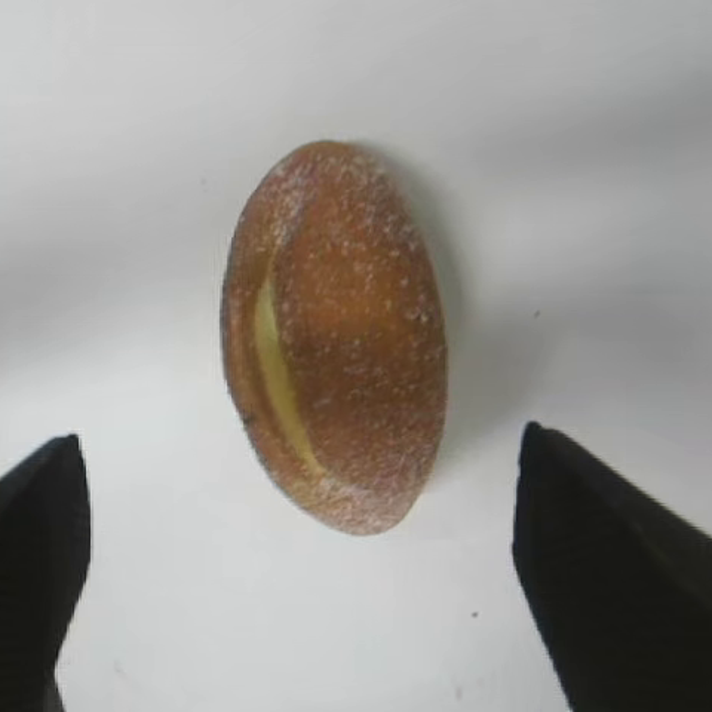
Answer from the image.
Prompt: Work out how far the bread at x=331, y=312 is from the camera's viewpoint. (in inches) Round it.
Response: It's 8 in away.

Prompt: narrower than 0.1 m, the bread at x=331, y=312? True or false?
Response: true

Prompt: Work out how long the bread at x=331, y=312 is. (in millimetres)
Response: Estimated 115 mm.

